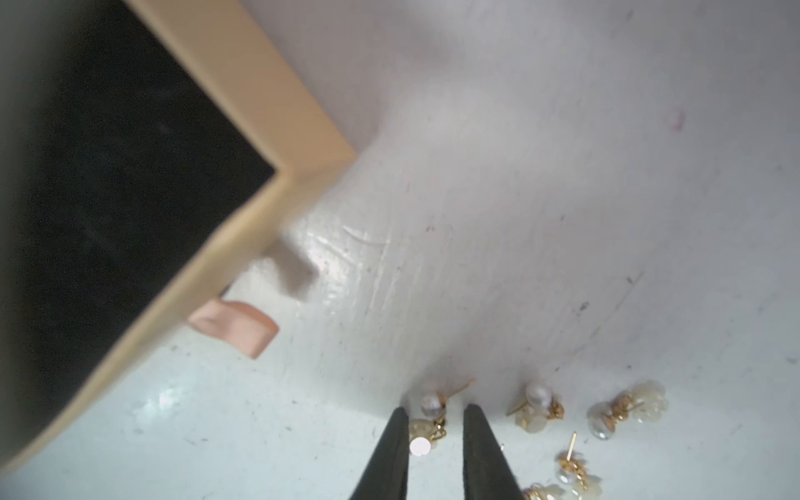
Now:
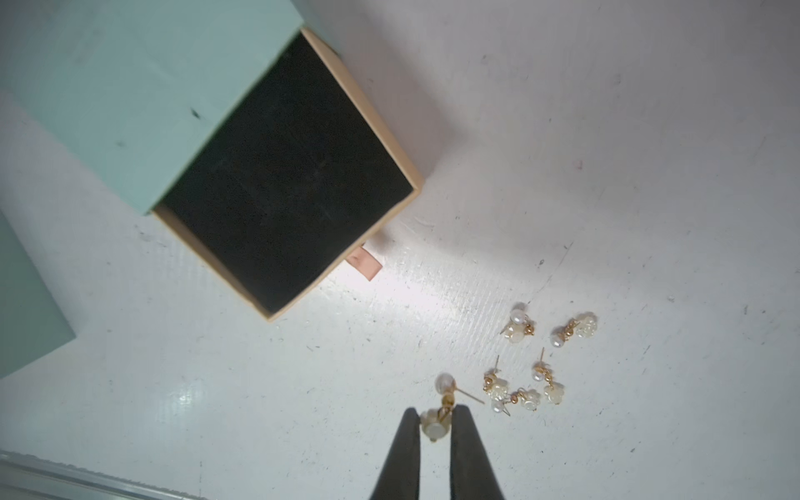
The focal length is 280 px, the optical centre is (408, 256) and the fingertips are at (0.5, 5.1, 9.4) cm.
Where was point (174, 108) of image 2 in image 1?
out of view
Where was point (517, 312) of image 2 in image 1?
[537, 386]
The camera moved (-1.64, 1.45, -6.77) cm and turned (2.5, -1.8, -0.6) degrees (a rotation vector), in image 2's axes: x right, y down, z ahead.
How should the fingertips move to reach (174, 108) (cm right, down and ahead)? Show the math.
Same point in image 1: out of view, so can't triangulate
Depth by eye ~ 9.4 cm
Right of the camera ~ -7.9 cm
Down from the camera ~ -4.6 cm
From the fingertips = (right, down, depth) - fingertips = (-7.9, -4.6, 9.4) - (0.5, 5.1, 9.4) = (-8.4, -9.7, 0.0) cm
Is that point where the fingertips would close? no
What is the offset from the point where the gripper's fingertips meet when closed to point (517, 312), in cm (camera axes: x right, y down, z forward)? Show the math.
Same point in image 1: (537, 386)
Lens distortion: small
Corrected for the turn = (537, 386) rotated by (-2.5, 1.8, 0.6) degrees = (549, 405)
Shift in y = 405 - 312 = 93 px
Pixels from centre = 405 - 256 = 149 px
Depth = (focal length * move down - pixels from centre * move ahead) / shift = (280 * 1.45 - 149 * (-6.77)) / 93 = (406 - (-1008.73)) / 93 = 1414.73 / 93 = 15.2 cm
Right of the camera ~ 5.9 cm
Down from the camera ~ 2.8 cm
From the fingertips = (right, down, depth) - fingertips = (5.9, 2.8, 15.2) - (0.5, 5.1, 9.4) = (5.4, -2.3, 5.8) cm
Is that point where the fingertips would close? no
